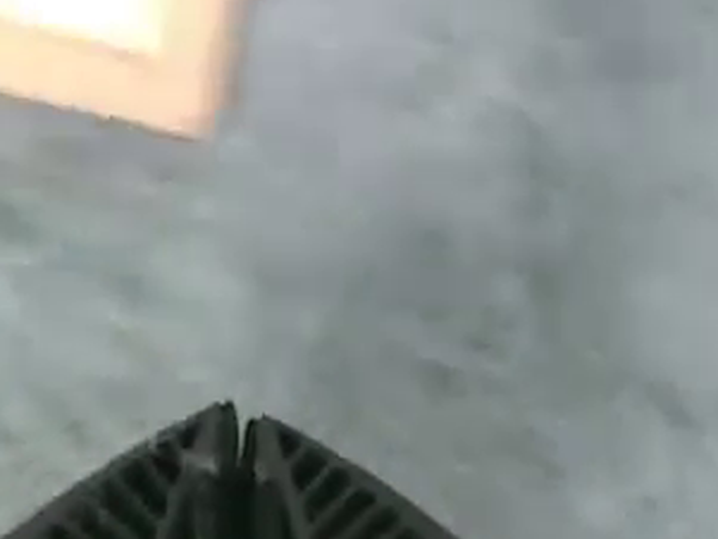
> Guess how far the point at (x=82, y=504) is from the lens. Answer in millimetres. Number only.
107
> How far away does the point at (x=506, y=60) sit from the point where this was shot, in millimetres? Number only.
196
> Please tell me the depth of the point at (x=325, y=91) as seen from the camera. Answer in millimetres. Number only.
186
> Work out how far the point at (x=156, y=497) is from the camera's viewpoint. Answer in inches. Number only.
4.5
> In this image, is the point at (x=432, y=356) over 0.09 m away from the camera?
yes
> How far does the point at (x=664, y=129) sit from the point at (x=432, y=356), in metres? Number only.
0.063
